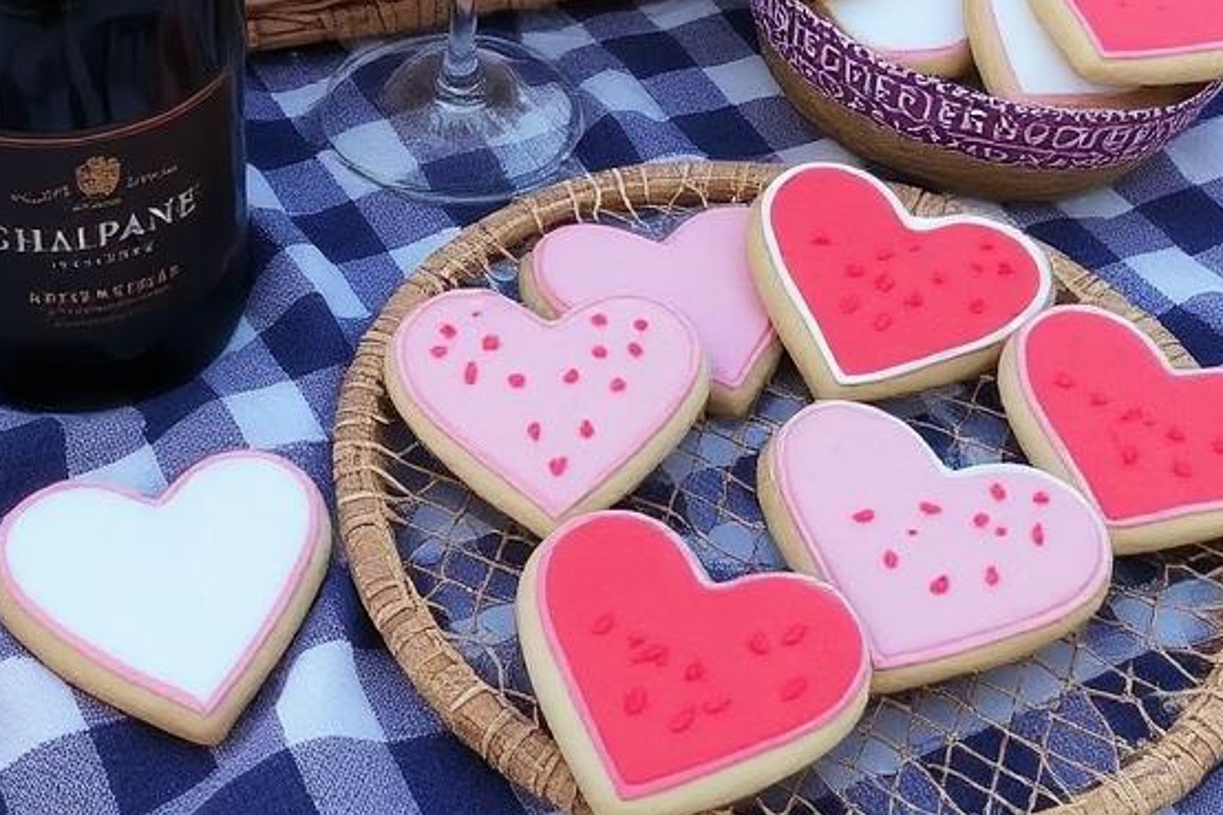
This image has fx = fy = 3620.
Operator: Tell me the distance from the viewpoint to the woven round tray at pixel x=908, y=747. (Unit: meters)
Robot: It's 0.864m away.
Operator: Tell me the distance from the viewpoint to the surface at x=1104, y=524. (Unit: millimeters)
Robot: That's 883mm.
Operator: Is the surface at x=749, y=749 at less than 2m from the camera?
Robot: Yes
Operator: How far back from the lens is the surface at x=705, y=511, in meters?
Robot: Looks like 0.921m.
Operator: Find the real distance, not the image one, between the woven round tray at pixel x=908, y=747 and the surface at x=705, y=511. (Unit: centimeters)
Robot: Looks like 8.6cm.
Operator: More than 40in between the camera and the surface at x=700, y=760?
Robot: No
